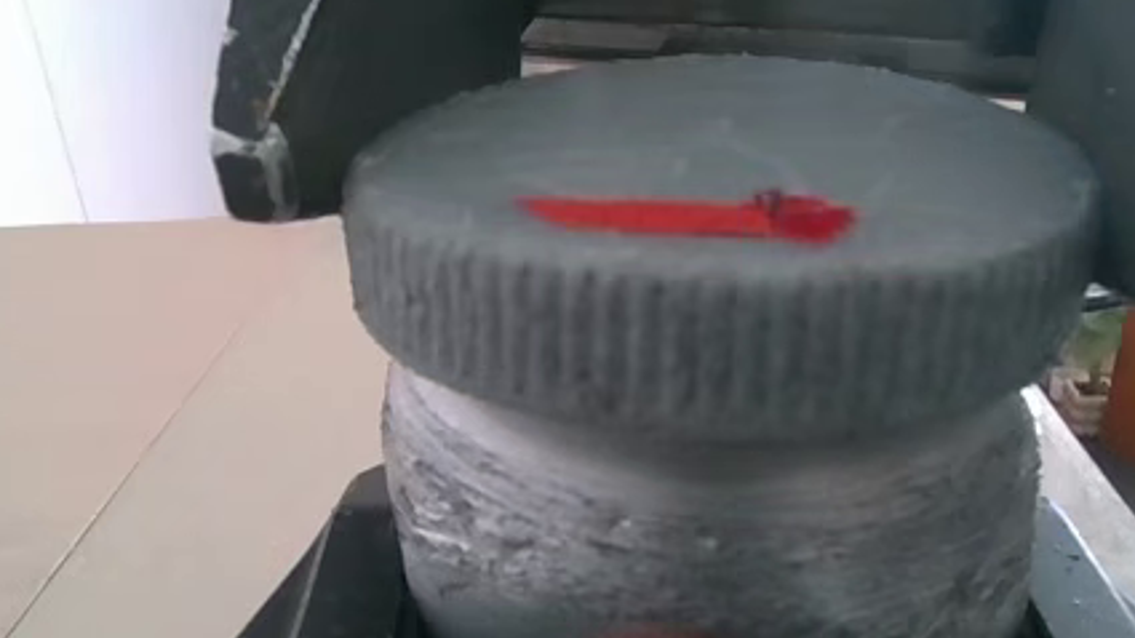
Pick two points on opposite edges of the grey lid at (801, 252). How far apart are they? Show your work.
Actual size ≈ 4.1 cm
Edge pixels: (347, 220), (1085, 273)
Size in pixels = √((1085 − 347)² + (273 − 220)²) = 740 px
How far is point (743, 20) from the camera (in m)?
0.111
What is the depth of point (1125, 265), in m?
0.062
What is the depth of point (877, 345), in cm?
5.2
